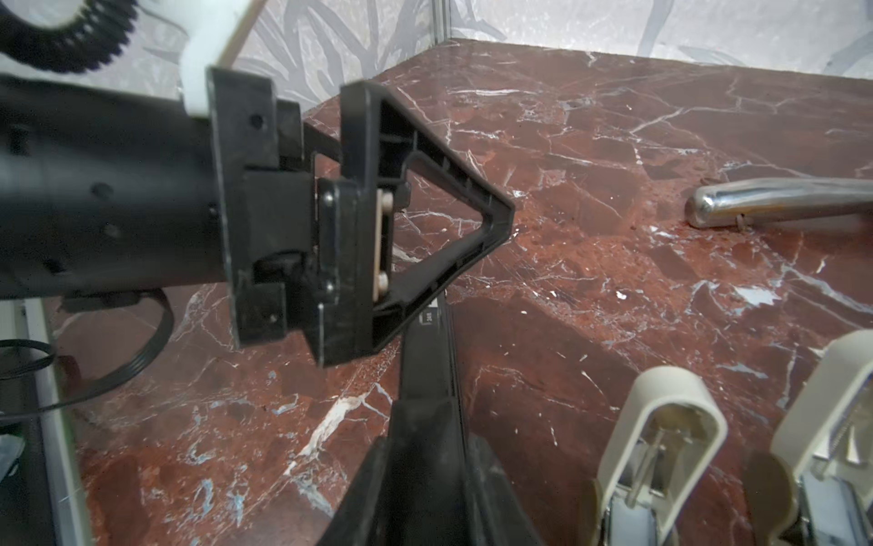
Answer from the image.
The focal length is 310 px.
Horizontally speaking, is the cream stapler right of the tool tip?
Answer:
yes
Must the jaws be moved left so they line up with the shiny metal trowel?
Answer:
no
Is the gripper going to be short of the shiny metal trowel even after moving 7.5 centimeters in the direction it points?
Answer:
yes
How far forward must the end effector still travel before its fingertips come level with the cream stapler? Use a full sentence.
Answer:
Depth-wise, along the approach, the cream stapler lies in front of the fingers by 1.0 centimeters.
